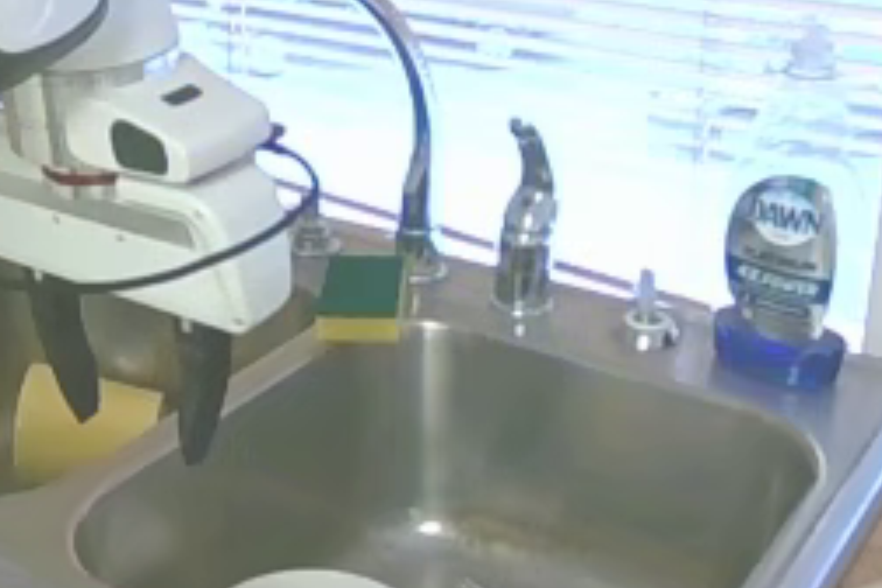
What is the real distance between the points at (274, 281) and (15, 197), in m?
0.15
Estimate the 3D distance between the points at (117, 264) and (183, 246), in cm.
5.1
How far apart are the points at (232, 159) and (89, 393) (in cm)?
21.1
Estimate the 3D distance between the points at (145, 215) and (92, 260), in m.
0.05
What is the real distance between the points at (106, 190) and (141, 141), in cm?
5.4
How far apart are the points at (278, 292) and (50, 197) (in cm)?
13.3
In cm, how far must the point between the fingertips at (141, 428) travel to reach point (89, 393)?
4.1
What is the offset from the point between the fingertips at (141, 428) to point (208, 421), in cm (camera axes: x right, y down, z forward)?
4.1, -0.7, -3.8
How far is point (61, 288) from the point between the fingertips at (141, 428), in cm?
8.9
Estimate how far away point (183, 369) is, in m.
0.70
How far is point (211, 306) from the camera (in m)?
0.65
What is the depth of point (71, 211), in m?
0.69
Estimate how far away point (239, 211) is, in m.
0.63
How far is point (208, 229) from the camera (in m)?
0.62
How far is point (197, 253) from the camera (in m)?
0.64
